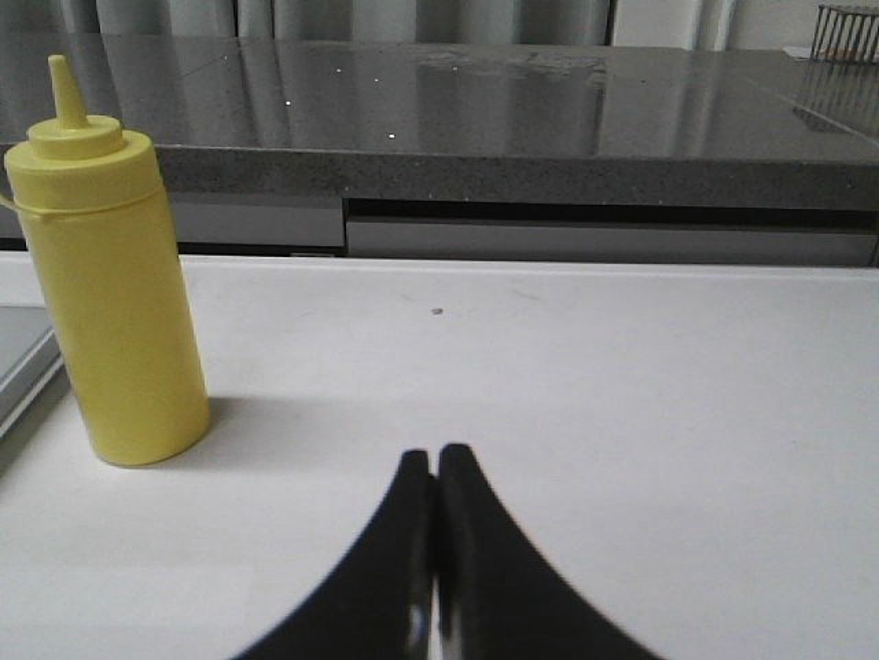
Operator: vertical offset, wrist-cam image, gripper line to the bottle at [87, 184]
Robot: Up: 2.1 cm
Operator: If we only count the gripper's forward direction, how far is the bottle at [87, 184] from the fingertips?
Robot: 18.7 cm
Operator: How far must the arm move sideways so the gripper is aligned with the bottle at [87, 184]?
Robot: Left: 15.0 cm
